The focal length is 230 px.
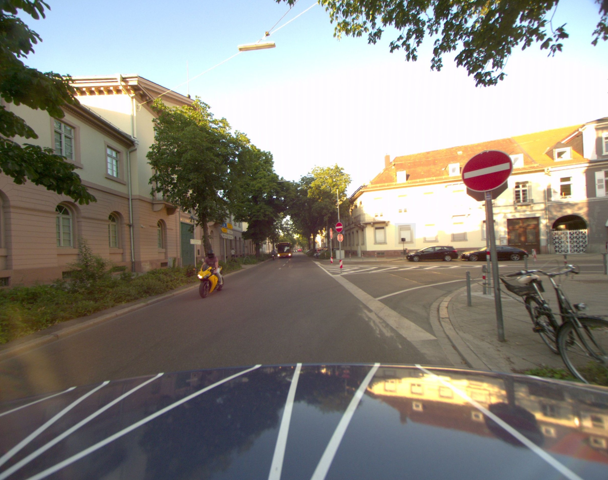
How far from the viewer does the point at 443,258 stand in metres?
21.7

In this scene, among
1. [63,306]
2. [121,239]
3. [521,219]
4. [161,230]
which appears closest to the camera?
[63,306]

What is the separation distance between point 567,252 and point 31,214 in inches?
1536

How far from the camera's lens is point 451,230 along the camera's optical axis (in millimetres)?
25495

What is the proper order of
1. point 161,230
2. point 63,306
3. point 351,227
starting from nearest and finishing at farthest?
point 63,306 → point 161,230 → point 351,227

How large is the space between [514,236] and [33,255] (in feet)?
118

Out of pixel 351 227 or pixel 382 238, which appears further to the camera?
pixel 351 227

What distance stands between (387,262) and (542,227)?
15021 mm

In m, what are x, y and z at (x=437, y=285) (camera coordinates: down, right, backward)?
(1.86, 5.35, -9.33)

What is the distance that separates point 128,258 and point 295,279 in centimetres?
1205

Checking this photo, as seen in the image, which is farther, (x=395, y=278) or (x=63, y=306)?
(x=395, y=278)

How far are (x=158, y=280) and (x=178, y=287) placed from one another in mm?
908

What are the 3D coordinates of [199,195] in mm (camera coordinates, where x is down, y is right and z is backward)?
(-2816, -6610, -14565)

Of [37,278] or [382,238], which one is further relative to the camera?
[382,238]

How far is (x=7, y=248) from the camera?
364 inches

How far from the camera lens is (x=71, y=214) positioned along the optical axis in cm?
1218

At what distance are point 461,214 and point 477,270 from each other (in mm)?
12532

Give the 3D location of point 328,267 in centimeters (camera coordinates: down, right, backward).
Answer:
(229, 201, -1893)

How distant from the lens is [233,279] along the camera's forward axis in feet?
45.2

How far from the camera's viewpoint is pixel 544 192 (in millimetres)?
22804

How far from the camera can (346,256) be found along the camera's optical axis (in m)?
34.2

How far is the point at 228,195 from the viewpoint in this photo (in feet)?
57.6

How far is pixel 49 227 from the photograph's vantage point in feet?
35.2
